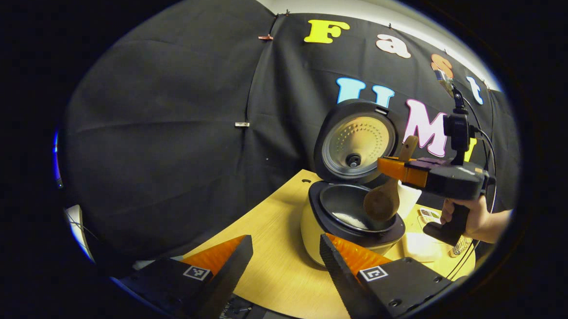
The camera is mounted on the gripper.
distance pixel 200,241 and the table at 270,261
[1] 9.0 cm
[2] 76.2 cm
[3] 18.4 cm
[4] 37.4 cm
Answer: 2
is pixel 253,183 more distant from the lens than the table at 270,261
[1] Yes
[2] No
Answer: 1
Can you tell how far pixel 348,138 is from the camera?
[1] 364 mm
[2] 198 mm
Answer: 1
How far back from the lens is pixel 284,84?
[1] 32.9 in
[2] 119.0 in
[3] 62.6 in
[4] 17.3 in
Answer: 1
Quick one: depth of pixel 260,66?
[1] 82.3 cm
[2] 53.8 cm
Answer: 1
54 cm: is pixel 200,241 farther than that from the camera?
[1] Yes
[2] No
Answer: 1
